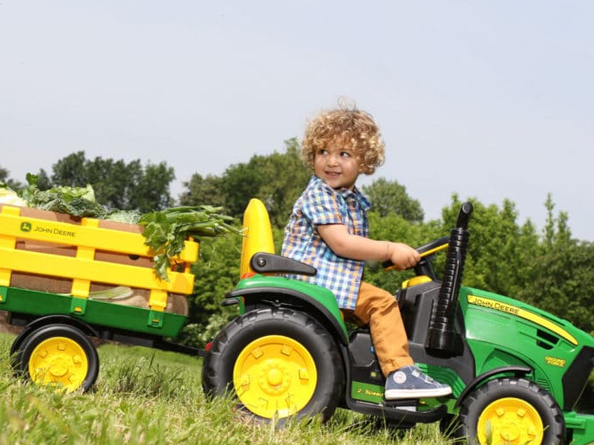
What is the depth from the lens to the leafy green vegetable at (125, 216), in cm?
541.4
